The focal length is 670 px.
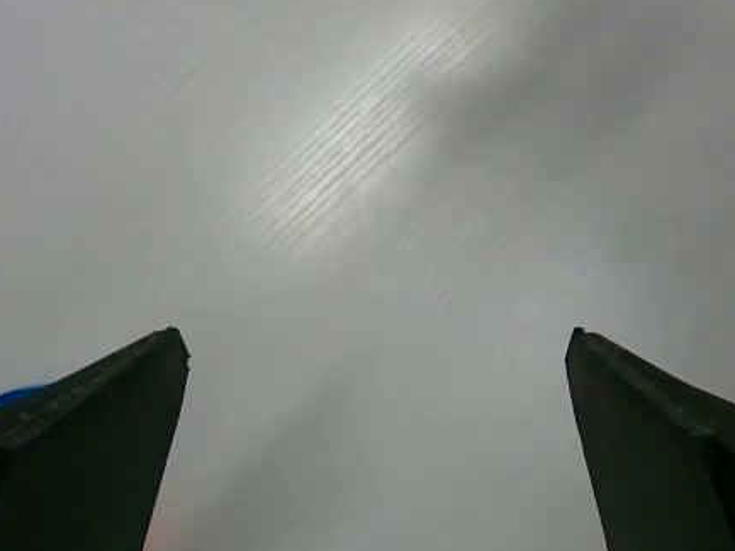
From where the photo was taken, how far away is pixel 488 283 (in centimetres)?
38.6

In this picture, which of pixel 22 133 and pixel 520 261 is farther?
pixel 520 261

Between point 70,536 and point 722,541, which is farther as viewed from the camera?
point 70,536

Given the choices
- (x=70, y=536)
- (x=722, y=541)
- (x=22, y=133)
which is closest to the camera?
(x=722, y=541)

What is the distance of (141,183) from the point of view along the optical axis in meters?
0.353

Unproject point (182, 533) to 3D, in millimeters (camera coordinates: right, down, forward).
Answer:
(-97, 136, 356)

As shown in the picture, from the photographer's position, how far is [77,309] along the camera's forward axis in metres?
0.348

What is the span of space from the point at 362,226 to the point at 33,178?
0.171 m

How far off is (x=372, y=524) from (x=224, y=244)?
6.90 inches

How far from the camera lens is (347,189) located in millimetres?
372

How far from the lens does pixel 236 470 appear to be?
1.186ft

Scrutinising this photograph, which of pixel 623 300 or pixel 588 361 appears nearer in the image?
pixel 588 361

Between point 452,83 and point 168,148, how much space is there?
163 mm

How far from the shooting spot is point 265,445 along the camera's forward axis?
0.364 m

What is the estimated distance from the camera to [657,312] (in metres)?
0.406

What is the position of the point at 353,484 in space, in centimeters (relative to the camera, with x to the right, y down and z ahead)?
(-0.7, 11.6, 37.2)

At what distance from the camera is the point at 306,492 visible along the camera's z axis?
36.8 cm

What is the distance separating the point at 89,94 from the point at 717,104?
37.6 cm

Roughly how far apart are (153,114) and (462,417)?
0.238m

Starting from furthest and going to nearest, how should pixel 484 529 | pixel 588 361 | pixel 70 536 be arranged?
pixel 484 529 > pixel 588 361 > pixel 70 536

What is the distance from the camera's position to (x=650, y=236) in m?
0.405

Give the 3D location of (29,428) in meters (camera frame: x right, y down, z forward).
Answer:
(-0.047, 0.021, 0.094)

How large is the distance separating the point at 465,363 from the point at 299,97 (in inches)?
6.98
